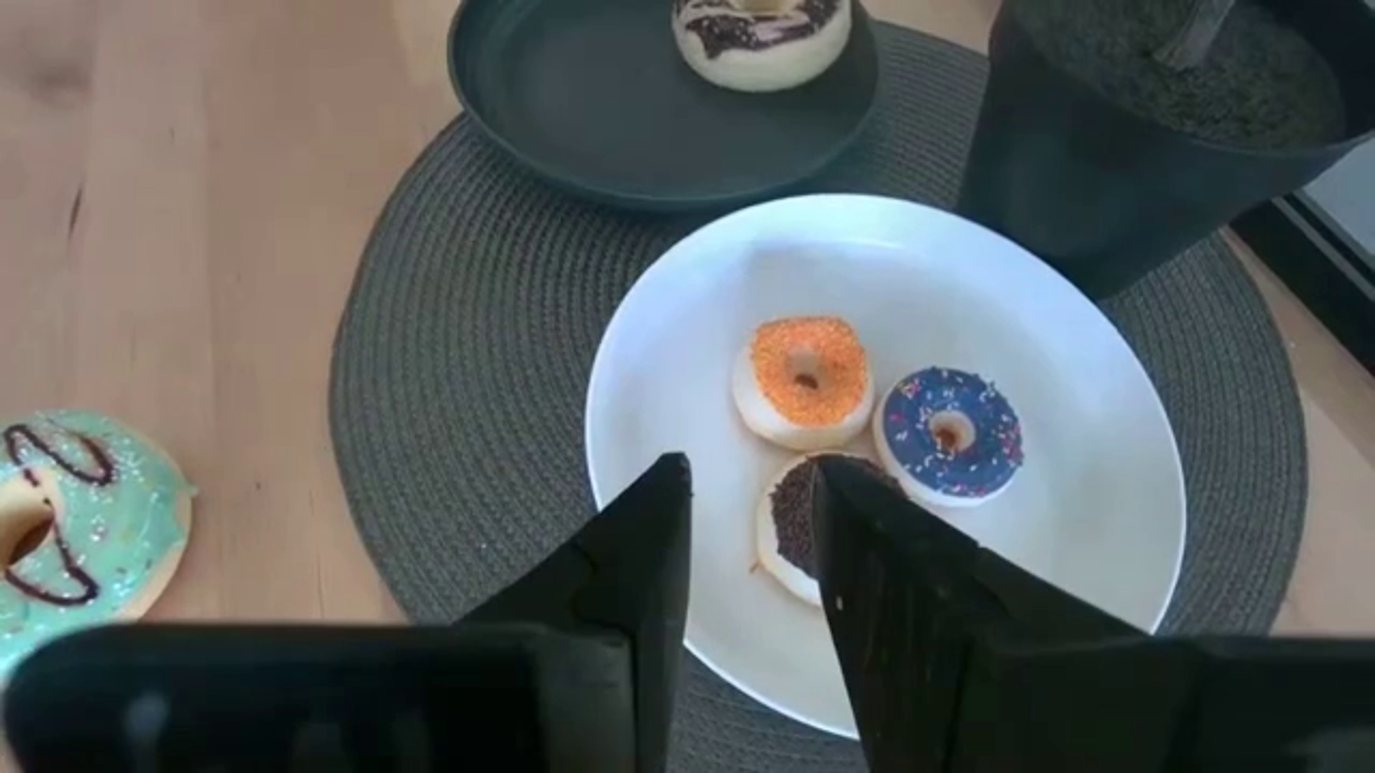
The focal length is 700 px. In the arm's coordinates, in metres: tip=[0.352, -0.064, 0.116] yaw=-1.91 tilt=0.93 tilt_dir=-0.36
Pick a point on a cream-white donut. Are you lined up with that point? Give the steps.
Cream-white donut: pixel (757, 44)
Where the gripper would land if lowered vertically: (714, 648)
Error right in the image ≈ 0.022 m
Error up in the image ≈ 0.253 m
Image right, in the arm's axes = (cos(yaw), sin(yaw)) = (cos(-1.91), sin(-1.91)) = (-0.333, -0.943)
Image up, in the arm's axes = (-sin(yaw), cos(yaw)) = (0.943, -0.333)
Move = error right × image right + error up × image up = 0.022 × (-0.333, -0.943) + 0.253 × (0.943, -0.333) = (0.231, -0.105) m
Goal = tip + move = (0.352, -0.064) + (0.231, -0.105) = (0.583, -0.169) m
Distance to move = √(0.231² + (-0.105)²) = 0.254 m
Lined up (within 0.02 m)? 0.254 ≥ 0.02, so no
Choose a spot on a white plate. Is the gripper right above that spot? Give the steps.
White plate: pixel (948, 297)
Where the gripper would land if lowered vertically: (714, 648)
Error right in the image ≈ 0.098 m
Error up in the image ≈ 0.137 m
Image right, in the arm's axes = (cos(yaw), sin(yaw)) = (cos(-1.91), sin(-1.91)) = (-0.333, -0.943)
Image up, in the arm's axes = (-sin(yaw), cos(yaw)) = (0.943, -0.333)
Move = error right × image right + error up × image up = 0.098 × (-0.333, -0.943) + 0.137 × (0.943, -0.333) = (0.097, -0.138) m
Goal = tip + move = (0.352, -0.064) + (0.097, -0.138) = (0.449, -0.202) m
Distance to move = √(0.097² + (-0.138)²) = 0.169 m
Lined up (within 0.02 m)? 0.169 ≥ 0.02, so no
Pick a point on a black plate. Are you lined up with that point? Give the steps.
Black plate: pixel (581, 89)
Where the gripper would land if lowered vertically: (714, 648)
Error right in the image ≈ -0.059 m
Error up in the image ≈ 0.254 m
Image right, in the arm's axes = (cos(yaw), sin(yaw)) = (cos(-1.91), sin(-1.91)) = (-0.333, -0.943)
Image up, in the arm's axes = (-sin(yaw), cos(yaw)) = (0.943, -0.333)
Move = error right × image right + error up × image up = -0.059 × (-0.333, -0.943) + 0.254 × (0.943, -0.333) = (0.259, -0.029) m
Goal = tip + move = (0.352, -0.064) + (0.259, -0.029) = (0.611, -0.093) m
Distance to move = √(0.259² + (-0.029)²) = 0.261 m
Lined up (within 0.02 m)? 0.261 ≥ 0.02, so no
